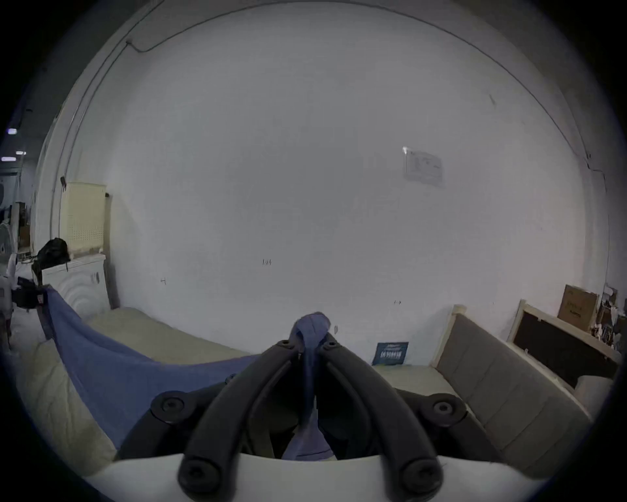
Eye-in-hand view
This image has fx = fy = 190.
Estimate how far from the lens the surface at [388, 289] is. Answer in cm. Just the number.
77.9
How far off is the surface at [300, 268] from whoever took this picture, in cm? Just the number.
78.0
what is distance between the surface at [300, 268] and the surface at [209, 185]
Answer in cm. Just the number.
57.8
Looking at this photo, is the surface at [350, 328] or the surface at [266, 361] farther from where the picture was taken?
surface at [350, 328]
